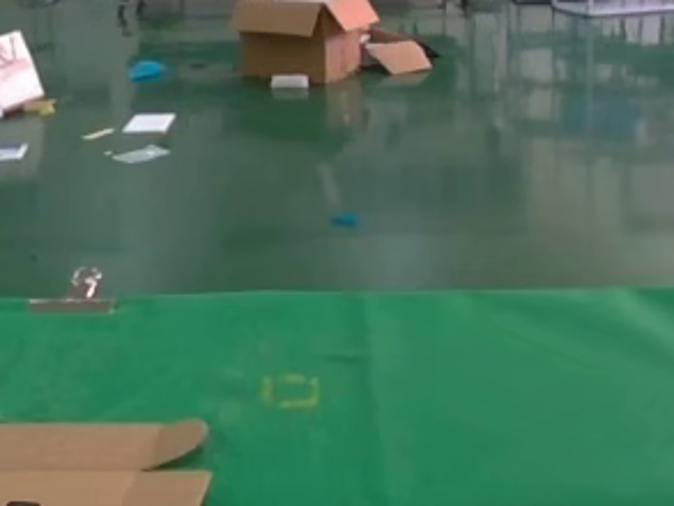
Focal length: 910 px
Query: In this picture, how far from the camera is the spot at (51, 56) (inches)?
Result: 204.6 in.
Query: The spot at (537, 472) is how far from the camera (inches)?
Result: 22.3 in.
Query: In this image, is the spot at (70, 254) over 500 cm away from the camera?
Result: No.
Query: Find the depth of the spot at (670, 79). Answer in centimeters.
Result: 486.0 cm.
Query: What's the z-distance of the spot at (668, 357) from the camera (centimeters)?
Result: 68.0 cm.
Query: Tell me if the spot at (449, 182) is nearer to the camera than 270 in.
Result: Yes.
